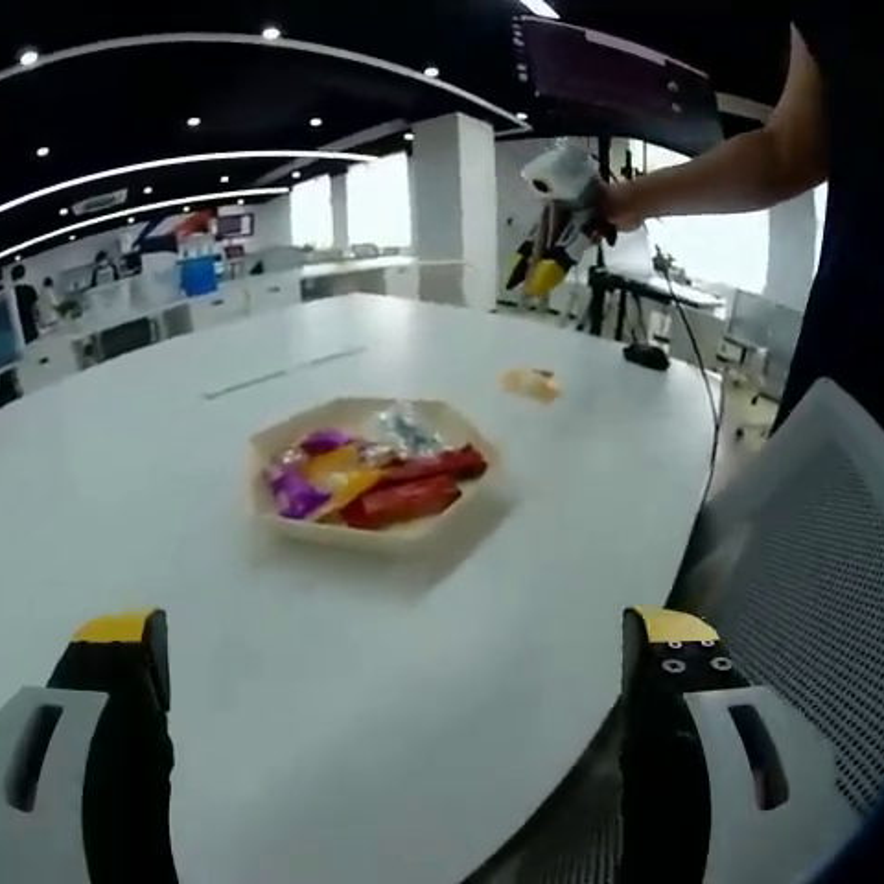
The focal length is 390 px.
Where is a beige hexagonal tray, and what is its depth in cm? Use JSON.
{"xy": [347, 413], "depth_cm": 40.0}
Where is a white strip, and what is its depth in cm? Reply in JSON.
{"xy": [256, 192], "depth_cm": 540.8}
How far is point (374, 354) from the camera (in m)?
0.661
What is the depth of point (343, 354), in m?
0.669
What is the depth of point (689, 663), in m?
0.061
